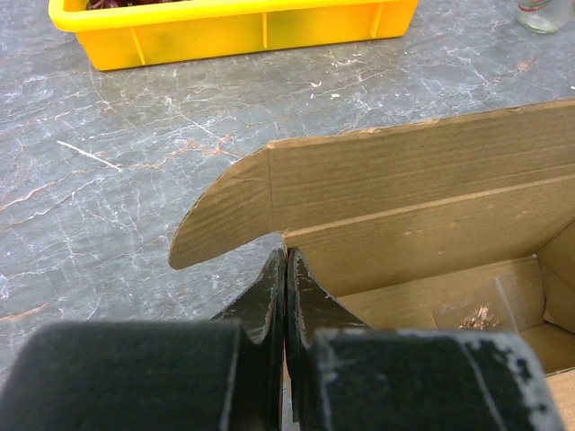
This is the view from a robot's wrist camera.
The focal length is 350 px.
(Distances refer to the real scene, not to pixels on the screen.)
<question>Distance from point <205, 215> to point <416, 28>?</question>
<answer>around 43.3 centimeters</answer>
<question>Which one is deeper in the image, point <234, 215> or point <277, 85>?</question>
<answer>point <277, 85></answer>
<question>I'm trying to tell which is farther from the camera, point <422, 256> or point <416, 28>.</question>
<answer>point <416, 28></answer>
